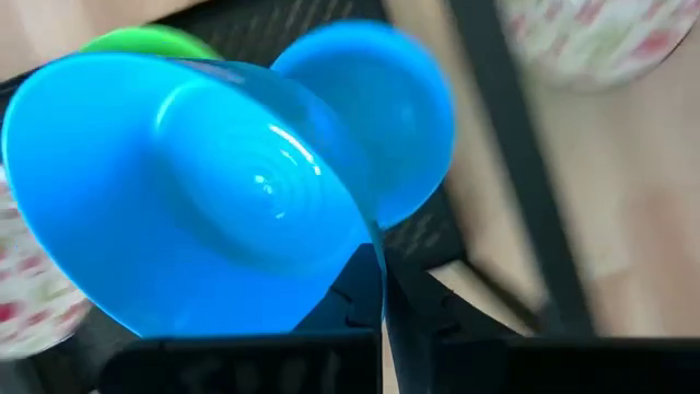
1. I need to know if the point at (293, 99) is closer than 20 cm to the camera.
yes
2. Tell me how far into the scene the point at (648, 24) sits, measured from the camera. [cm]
21.0 cm
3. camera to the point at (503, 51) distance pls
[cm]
10.2 cm
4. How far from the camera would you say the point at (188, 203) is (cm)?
14.9 cm
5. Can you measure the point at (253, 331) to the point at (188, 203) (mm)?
60 mm
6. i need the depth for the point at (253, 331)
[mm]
137 mm
